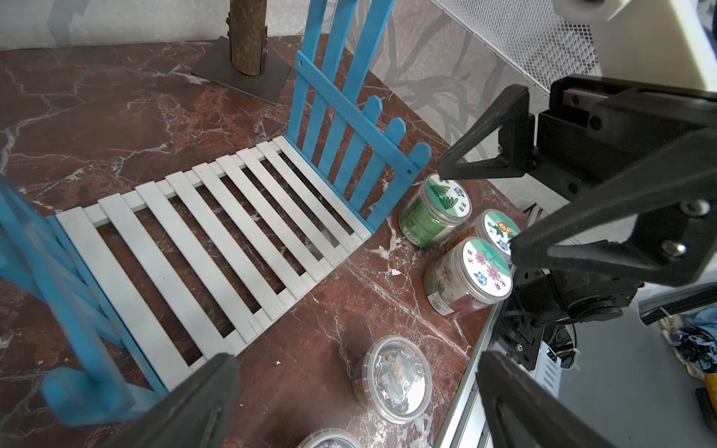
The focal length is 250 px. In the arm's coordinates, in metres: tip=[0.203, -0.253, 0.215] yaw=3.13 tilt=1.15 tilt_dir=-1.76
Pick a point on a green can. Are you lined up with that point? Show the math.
Green can: pixel (439, 207)
Going straight down, the gripper lands at: (282, 402)
Error right in the picture: about 0.170 m
Error up in the picture: about 0.215 m
Picture right, in the arm's axes = (cos(yaw), sin(yaw)) = (cos(3.13), sin(3.13)) = (-1.000, 0.012)
Picture up, in the arm's axes = (-sin(yaw), cos(yaw)) = (-0.012, -1.000)
Move = error right * picture right + error up * picture up = 0.170 * (-1.000, 0.012) + 0.215 * (-0.012, -1.000) = (-0.173, -0.213) m
New position = tip + move = (0.203, -0.253) + (-0.173, -0.213) = (0.030, -0.466) m
Distance to move = sqrt((-0.173)^2 + (-0.213)^2) = 0.274 m
Lined up (within 0.02 m)? 0.274 >= 0.02, so no
